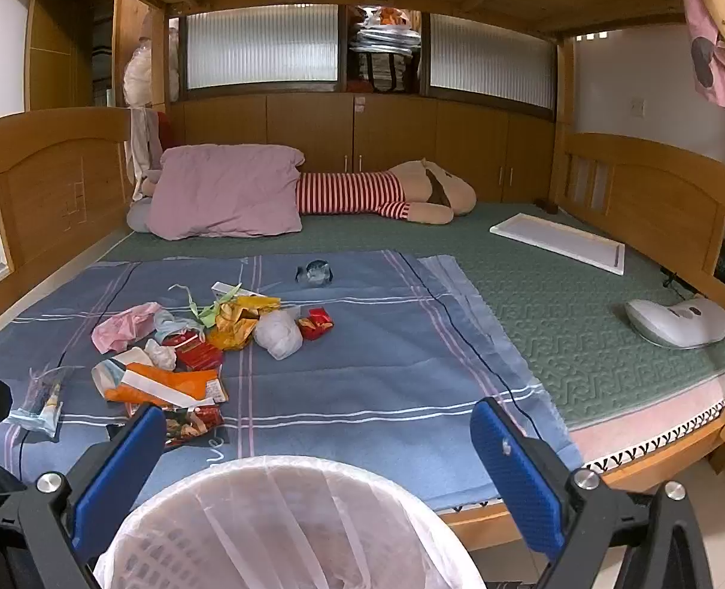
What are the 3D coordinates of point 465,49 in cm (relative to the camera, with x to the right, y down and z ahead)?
(52.9, -116.7, 144.4)

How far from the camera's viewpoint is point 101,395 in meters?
0.411

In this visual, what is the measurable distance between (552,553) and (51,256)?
1.056 m

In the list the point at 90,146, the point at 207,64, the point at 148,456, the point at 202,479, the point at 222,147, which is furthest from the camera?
the point at 207,64

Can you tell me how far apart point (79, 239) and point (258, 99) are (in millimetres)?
990

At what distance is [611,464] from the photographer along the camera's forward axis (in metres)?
0.381

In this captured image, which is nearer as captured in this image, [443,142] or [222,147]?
[222,147]

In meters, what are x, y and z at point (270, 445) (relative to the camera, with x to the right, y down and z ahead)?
(-0.103, 0.174, 0.390)

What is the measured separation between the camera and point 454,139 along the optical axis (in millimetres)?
1594

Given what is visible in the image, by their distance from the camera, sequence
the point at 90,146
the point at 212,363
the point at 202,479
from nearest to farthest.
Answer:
the point at 202,479 → the point at 212,363 → the point at 90,146

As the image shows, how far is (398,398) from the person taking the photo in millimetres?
475

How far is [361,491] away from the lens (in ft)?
0.873

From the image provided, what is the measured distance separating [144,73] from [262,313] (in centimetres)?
150.2

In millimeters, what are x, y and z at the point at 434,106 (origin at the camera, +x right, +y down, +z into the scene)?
(351, -857, 1521)

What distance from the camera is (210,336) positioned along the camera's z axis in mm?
556

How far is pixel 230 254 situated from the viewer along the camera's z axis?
0.928 m

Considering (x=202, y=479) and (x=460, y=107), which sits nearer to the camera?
(x=202, y=479)

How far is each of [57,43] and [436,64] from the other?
8.620 feet

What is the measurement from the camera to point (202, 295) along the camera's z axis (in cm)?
70.3

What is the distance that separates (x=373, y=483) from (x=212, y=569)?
0.190 metres

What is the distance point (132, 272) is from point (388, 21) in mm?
1719

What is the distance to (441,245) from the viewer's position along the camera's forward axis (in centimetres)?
105.3

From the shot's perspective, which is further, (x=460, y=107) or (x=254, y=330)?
(x=460, y=107)
